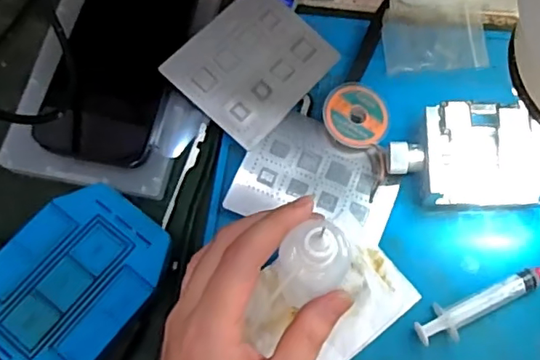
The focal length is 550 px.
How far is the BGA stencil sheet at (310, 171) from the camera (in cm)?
36.0
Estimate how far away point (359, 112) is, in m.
0.36
